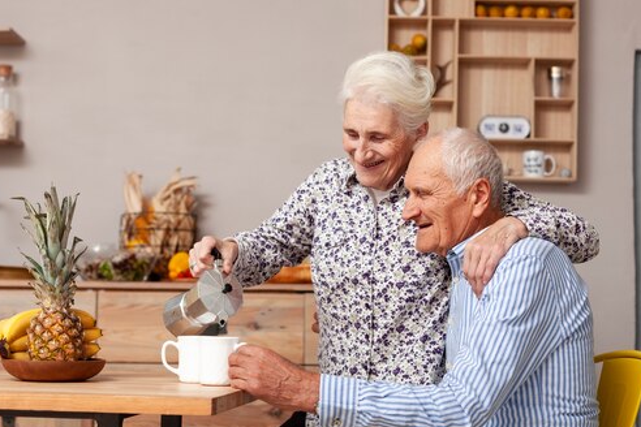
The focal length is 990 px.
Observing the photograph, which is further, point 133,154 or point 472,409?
point 133,154

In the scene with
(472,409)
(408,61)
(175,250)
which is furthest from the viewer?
(175,250)

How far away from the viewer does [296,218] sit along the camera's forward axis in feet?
7.38

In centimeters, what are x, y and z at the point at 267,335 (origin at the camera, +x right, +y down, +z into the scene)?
(-18, 43, 346)

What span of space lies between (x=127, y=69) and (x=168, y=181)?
1.73ft

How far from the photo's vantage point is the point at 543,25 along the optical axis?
4168 millimetres

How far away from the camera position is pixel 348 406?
59.8 inches

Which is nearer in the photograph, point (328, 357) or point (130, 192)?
point (328, 357)

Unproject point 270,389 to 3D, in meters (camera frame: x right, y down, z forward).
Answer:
(-0.08, 0.27, 1.53)

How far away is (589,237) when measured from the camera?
2.05 metres

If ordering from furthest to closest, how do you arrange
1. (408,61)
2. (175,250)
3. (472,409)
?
(175,250), (408,61), (472,409)

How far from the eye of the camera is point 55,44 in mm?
4214

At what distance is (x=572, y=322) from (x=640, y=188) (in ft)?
8.86

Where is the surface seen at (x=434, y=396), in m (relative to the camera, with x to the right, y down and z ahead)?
(0.18, 0.28, 1.52)

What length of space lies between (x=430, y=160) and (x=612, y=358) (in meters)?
0.56

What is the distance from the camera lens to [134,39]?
4.22 metres

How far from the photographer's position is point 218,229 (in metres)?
4.16

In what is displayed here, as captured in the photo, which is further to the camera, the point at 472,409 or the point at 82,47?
the point at 82,47

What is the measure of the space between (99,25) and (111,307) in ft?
4.51

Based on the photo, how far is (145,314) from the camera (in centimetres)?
348

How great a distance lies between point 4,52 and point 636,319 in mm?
2889

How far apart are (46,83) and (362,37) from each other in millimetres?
1355

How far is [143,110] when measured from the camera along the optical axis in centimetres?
420
